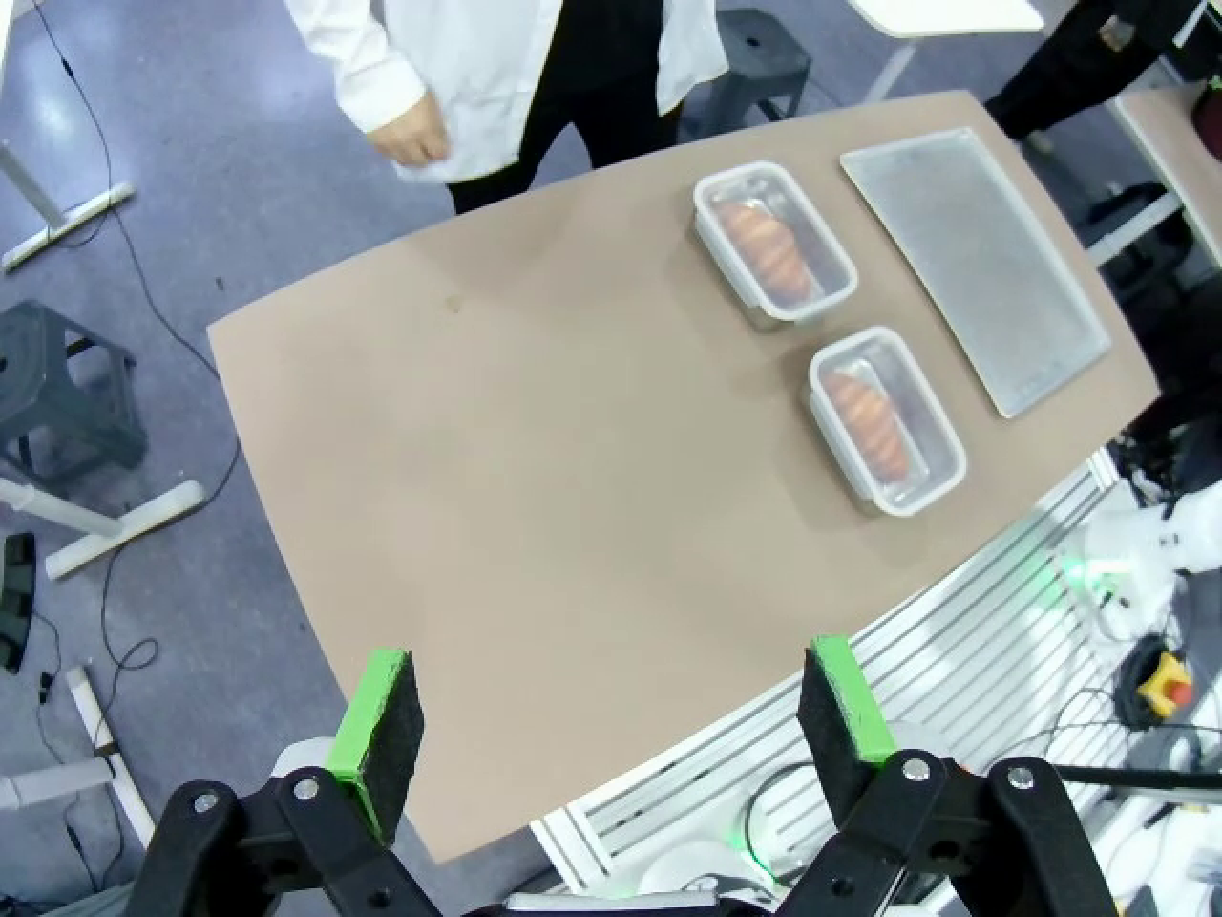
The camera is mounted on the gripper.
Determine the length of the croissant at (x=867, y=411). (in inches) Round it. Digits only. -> 5
